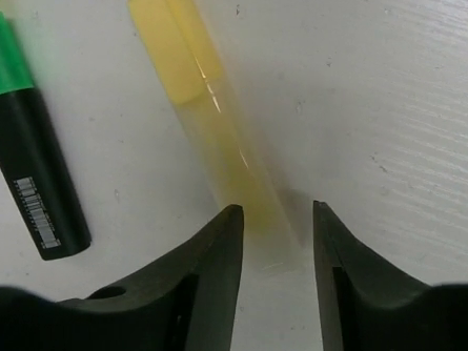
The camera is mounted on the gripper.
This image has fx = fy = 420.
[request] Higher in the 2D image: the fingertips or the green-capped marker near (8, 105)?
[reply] The green-capped marker near (8, 105)
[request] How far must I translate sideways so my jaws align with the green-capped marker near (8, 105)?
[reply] Left 0.11 m
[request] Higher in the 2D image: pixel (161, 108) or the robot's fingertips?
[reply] Pixel (161, 108)
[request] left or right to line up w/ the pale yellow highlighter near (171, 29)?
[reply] Left
